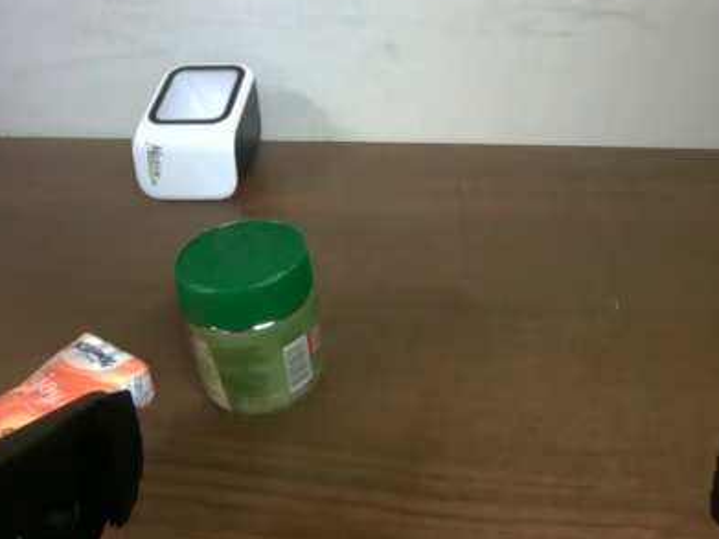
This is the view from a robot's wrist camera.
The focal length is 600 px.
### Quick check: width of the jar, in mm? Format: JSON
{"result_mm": 63}

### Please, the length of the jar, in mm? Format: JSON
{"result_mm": 99}

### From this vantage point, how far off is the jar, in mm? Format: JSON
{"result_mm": 290}

